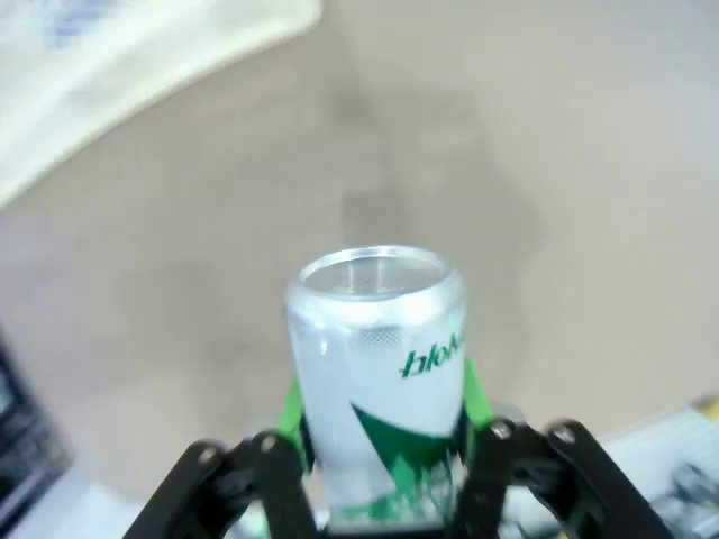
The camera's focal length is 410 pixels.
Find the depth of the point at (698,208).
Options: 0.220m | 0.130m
0.220m
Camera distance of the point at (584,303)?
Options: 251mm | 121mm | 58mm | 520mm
251mm
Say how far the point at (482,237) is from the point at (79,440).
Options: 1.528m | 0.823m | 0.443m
0.443m
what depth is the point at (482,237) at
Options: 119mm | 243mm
243mm
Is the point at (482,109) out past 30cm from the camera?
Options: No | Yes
No
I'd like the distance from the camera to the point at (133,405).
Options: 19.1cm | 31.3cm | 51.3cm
31.3cm
